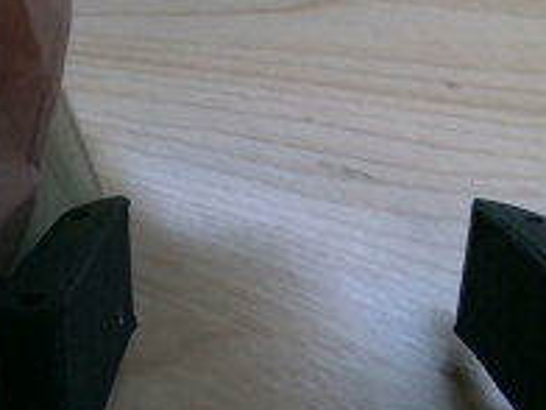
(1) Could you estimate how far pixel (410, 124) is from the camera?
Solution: 14.2 cm
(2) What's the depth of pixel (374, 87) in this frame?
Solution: 14.8 cm
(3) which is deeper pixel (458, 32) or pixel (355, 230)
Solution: Pixel (458, 32)
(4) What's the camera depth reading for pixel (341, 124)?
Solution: 14.4 cm
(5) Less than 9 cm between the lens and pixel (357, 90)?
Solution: No
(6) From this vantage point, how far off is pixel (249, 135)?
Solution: 14.4 cm
